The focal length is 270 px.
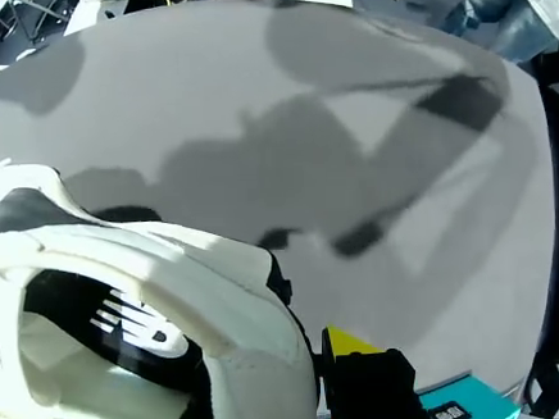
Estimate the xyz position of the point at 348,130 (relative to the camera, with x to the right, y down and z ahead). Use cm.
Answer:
(8.2, -9.9, 31.7)

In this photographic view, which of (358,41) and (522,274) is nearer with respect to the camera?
(358,41)

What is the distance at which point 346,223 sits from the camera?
31.4cm

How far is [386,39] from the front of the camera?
1.064 ft

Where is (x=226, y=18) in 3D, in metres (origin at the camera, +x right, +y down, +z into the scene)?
(-0.083, -0.263, 0.303)

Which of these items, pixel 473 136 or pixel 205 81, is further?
pixel 473 136

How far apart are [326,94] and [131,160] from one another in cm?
25.1

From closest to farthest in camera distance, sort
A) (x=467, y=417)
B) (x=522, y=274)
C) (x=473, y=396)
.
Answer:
1. (x=467, y=417)
2. (x=473, y=396)
3. (x=522, y=274)

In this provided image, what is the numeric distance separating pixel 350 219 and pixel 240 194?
0.132m

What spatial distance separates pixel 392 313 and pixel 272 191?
22.3cm

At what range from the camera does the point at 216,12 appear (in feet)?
0.989

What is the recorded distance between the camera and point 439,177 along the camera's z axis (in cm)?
32.9

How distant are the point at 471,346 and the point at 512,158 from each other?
35.0 cm

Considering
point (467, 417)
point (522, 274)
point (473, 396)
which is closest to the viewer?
point (467, 417)

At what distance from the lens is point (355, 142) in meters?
0.317

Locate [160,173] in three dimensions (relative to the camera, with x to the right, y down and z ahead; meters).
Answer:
(-0.139, -0.043, 0.295)

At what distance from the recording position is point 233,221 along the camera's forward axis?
30.2 cm

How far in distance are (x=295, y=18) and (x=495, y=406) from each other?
0.652m

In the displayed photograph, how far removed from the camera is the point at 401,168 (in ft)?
1.060

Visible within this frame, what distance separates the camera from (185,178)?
297 millimetres

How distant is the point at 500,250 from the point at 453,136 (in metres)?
0.215

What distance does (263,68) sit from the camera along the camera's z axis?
30.8 cm

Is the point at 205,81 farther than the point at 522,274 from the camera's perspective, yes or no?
No
